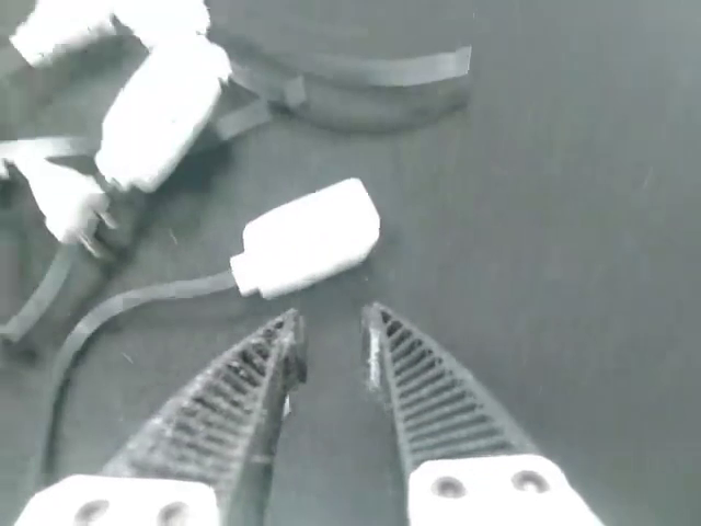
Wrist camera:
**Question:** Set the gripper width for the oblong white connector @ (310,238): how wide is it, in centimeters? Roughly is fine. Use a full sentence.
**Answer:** For the oblong white connector @ (310,238), the width is 3 centimeters.

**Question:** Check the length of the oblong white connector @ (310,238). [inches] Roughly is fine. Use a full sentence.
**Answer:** Judging from the image, the oblong white connector @ (310,238) is about 2 inches long.

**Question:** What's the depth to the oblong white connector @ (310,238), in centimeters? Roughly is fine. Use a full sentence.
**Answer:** Seen from the camera, the oblong white connector @ (310,238) lies at a depth of 18 centimeters.

